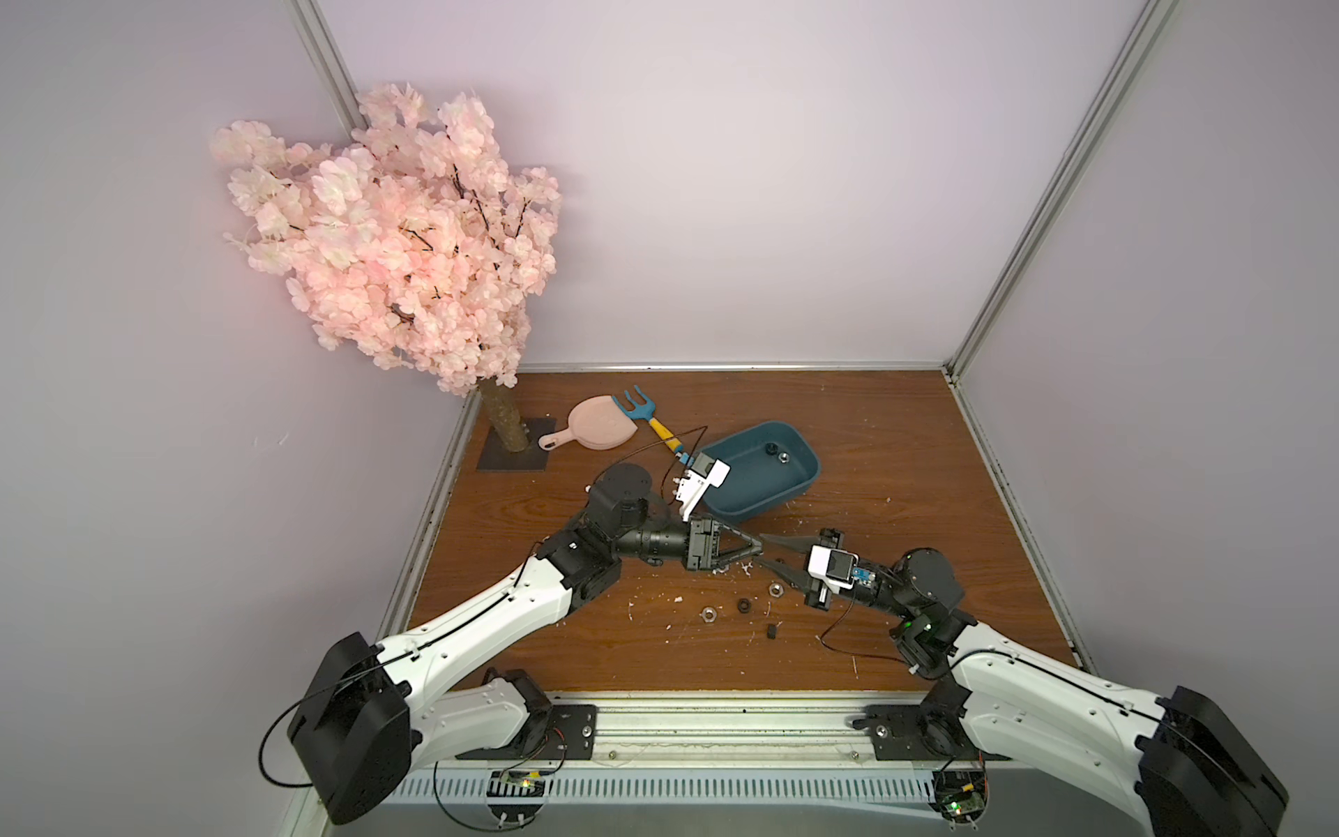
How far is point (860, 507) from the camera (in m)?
0.998
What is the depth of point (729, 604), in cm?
87.2
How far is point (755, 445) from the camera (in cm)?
107.1
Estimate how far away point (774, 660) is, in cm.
81.6
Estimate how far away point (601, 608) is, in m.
0.875
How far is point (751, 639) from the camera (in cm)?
83.6
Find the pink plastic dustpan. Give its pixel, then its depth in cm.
(595, 423), 113.5 cm
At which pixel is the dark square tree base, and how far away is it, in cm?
(534, 457), 107.3 cm
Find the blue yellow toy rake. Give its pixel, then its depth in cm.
(639, 407), 114.8 cm
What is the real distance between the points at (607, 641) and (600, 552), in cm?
30.9
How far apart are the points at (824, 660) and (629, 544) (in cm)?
42.7
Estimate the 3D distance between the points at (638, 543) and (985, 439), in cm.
92.2
